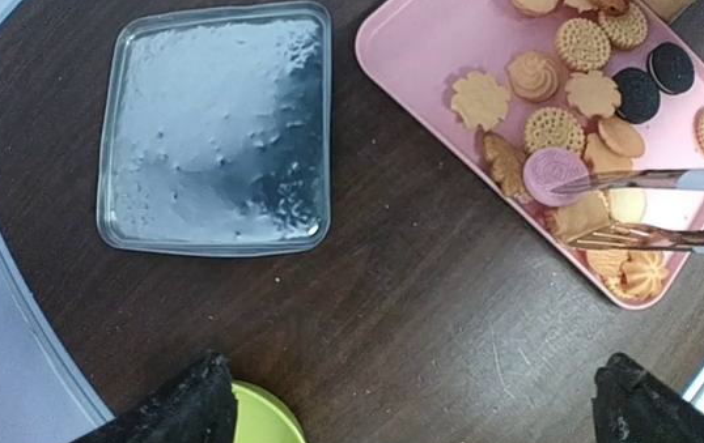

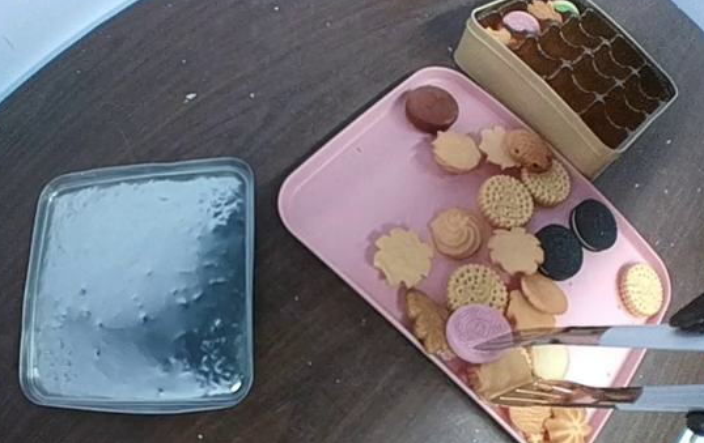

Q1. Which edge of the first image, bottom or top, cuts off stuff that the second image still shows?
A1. top

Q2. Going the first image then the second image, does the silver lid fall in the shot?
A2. yes

